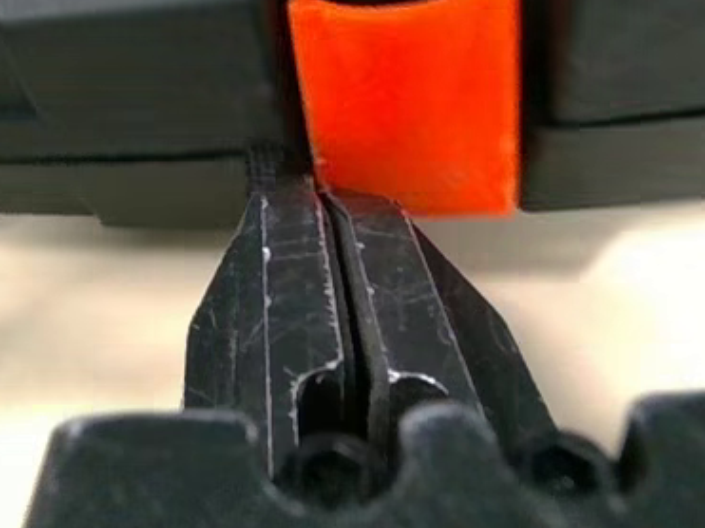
What's the camera depth reading for the red-orange latch located at x=407, y=86 (millimetres)? No need to be exact.
94mm, roughly.

How far back from the lens is the point at x=227, y=177 (millimetres)? No need to be exact.
Looks like 111mm.

From the camera, how far is the point at x=523, y=185 (millimetres)? No need to be exact.
The point at x=523, y=185 sits about 115mm away.

How far does the point at x=669, y=348 lie from the point of view of this shot (millimetres)? No need to be exact.
That's 121mm.

How far does the red-orange latch located at x=407, y=86 sit from the point at x=227, y=177 (millimetres)? No need to be exact.
My estimate is 32mm.

